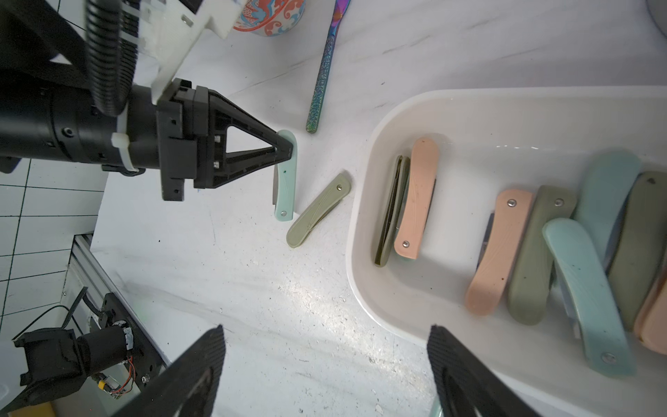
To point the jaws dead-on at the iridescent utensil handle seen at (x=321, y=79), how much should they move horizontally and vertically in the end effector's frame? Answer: 0.007 metres to the left, 0.091 metres up.
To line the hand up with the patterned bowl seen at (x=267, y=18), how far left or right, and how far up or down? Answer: 0.065 metres to the left, 0.147 metres up.
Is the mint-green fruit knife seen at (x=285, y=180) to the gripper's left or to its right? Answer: Left.
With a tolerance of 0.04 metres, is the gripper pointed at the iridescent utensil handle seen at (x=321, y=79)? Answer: No.
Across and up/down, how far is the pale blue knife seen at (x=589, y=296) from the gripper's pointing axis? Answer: 0.178 metres to the right, 0.032 metres down.
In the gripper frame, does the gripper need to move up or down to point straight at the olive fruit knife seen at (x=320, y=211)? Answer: Down.
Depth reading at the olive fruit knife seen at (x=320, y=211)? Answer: 0.262 metres.
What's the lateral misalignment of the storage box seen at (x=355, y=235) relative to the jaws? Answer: 0.023 metres to the right.
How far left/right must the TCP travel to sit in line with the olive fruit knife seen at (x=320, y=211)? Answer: 0.008 metres to the left.
